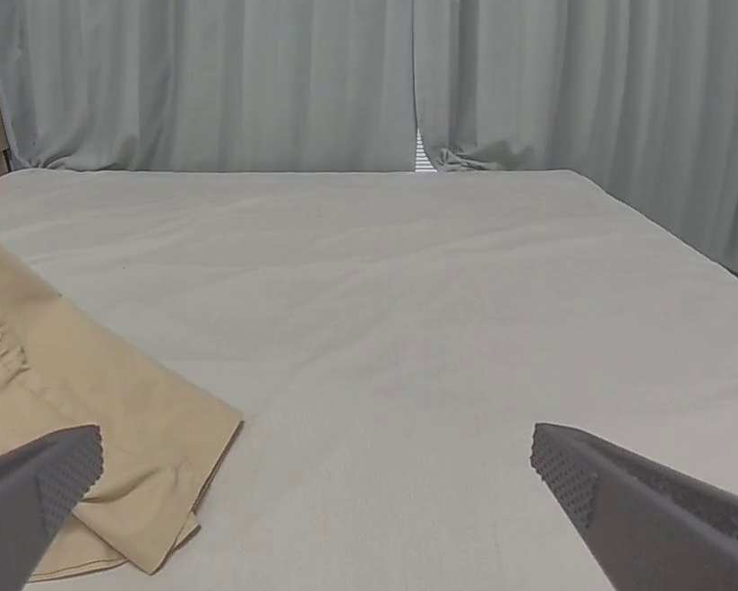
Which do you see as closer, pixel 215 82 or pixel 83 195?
pixel 83 195

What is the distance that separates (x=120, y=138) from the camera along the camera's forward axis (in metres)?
1.31

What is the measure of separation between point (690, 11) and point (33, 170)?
2269 mm

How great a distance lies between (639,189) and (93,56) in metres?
1.88

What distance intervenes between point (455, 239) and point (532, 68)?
733 mm

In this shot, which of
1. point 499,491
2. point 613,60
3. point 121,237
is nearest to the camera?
point 499,491

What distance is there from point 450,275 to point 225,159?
0.95m

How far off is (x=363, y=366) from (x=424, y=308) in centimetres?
16.9

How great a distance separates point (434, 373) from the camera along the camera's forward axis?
1.871ft

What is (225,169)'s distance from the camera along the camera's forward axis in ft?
4.68

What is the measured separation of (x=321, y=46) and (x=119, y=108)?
686 millimetres

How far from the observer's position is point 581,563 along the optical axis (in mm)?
349

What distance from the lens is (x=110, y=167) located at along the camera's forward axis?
4.432 feet

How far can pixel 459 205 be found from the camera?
1130 millimetres

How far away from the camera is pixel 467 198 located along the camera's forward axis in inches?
46.73

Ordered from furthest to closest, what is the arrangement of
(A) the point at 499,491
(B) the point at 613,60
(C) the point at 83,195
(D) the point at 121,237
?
(B) the point at 613,60
(C) the point at 83,195
(D) the point at 121,237
(A) the point at 499,491

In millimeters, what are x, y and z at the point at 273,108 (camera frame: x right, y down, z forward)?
(-291, -569, 1330)

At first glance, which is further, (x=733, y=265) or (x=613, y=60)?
(x=733, y=265)

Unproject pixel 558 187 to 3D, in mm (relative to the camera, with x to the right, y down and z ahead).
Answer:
(562, -297, 1302)

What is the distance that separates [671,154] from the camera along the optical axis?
4.590ft

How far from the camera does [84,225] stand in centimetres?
93.0

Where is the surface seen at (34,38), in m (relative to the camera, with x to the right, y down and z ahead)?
(-1.093, -0.800, 1.120)
